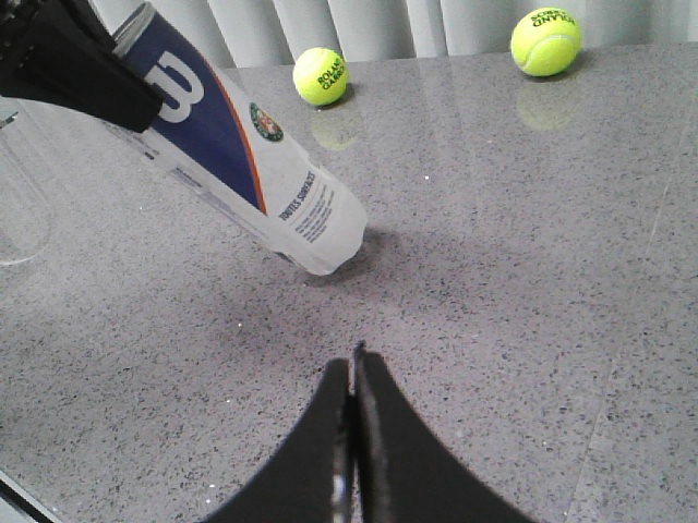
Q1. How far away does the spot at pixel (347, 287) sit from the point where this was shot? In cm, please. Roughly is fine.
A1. 41 cm

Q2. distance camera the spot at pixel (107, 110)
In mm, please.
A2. 277 mm

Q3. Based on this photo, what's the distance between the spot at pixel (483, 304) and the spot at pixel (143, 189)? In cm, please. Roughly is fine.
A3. 45 cm

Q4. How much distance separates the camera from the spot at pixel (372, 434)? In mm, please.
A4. 83 mm

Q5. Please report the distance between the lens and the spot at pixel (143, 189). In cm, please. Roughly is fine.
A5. 64 cm

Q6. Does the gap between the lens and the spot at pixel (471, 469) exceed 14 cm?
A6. yes

